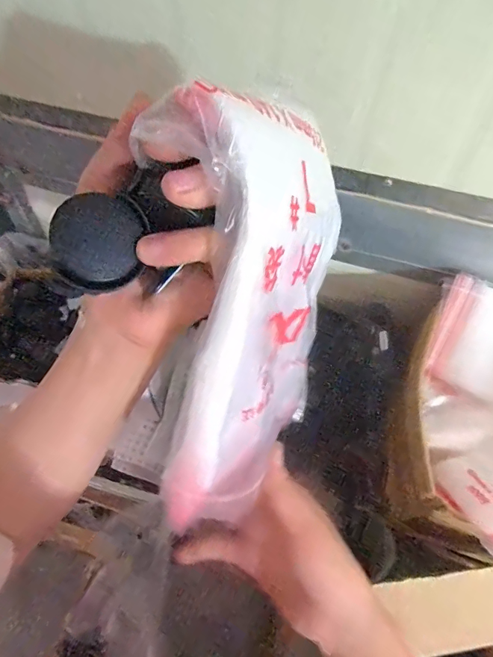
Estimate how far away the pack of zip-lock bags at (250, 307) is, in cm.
24.1
